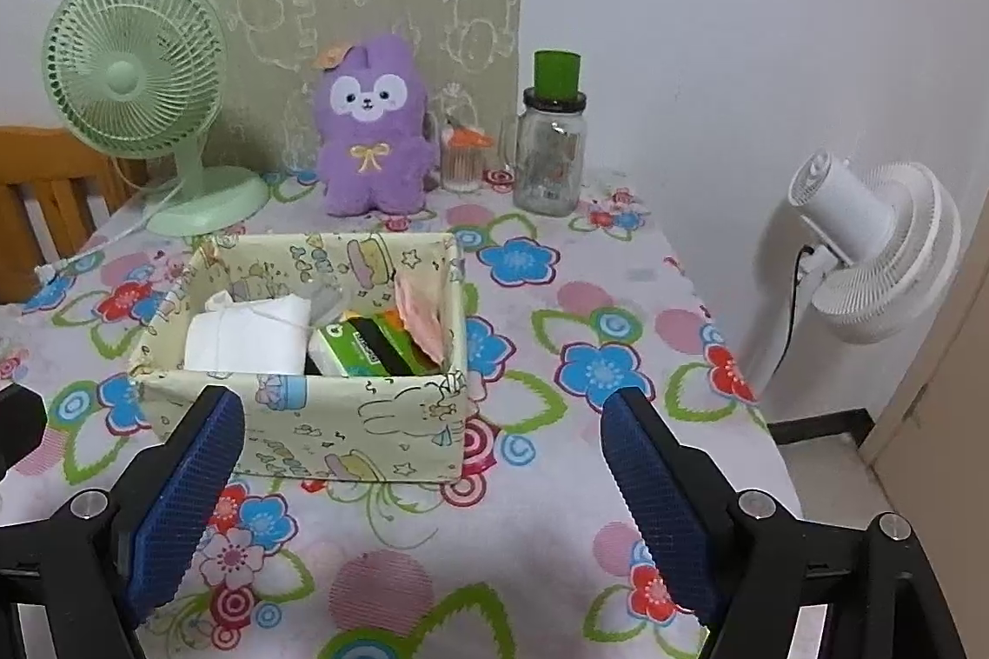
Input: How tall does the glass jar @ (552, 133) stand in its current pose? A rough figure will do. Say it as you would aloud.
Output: Thirteen centimetres
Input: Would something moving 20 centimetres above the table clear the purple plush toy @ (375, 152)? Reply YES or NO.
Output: YES
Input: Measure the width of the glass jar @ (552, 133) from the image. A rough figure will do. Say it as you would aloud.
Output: Eight centimetres
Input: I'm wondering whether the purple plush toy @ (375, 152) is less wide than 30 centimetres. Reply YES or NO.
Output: YES
